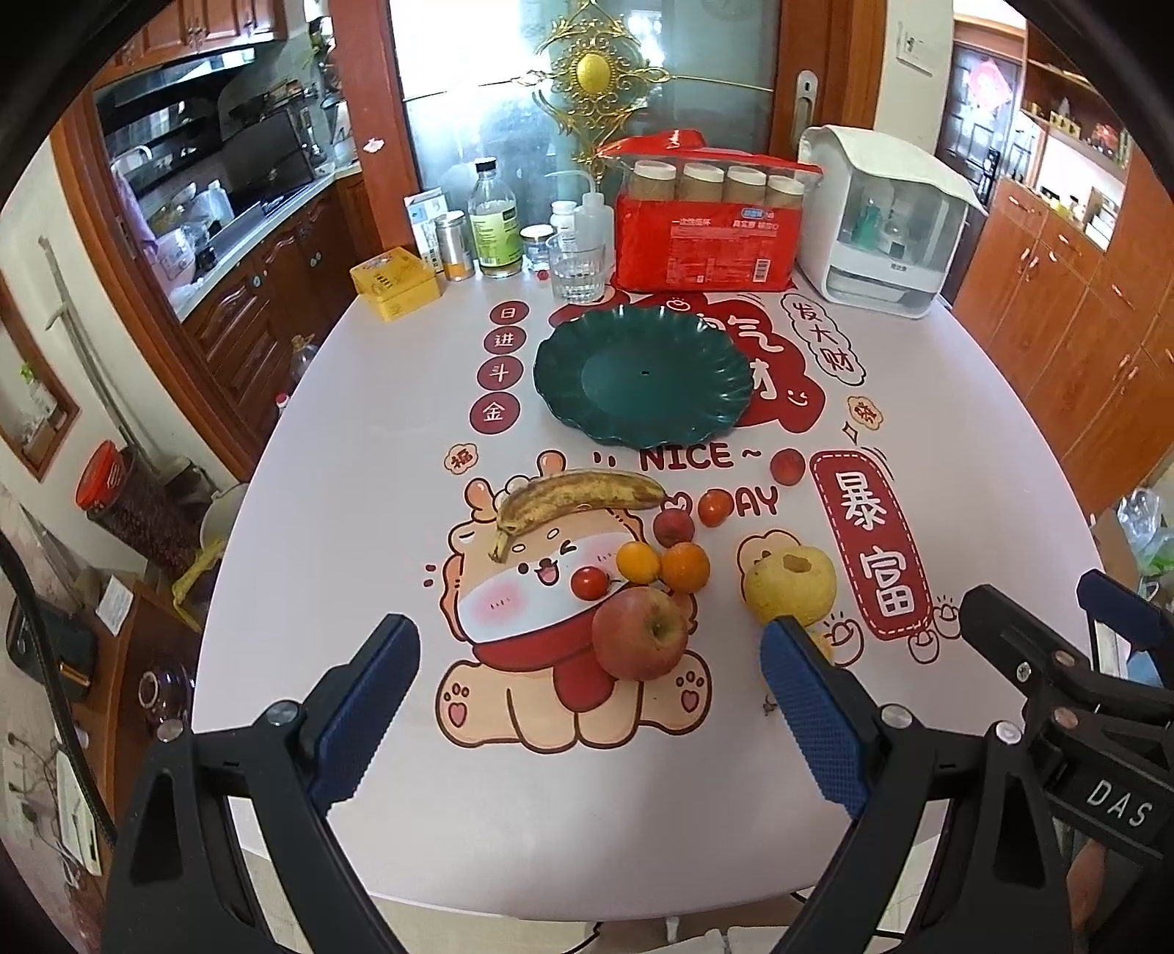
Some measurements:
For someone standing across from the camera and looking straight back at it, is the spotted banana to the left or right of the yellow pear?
right
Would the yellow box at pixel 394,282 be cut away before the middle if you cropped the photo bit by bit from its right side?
no
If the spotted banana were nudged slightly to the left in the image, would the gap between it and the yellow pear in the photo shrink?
no
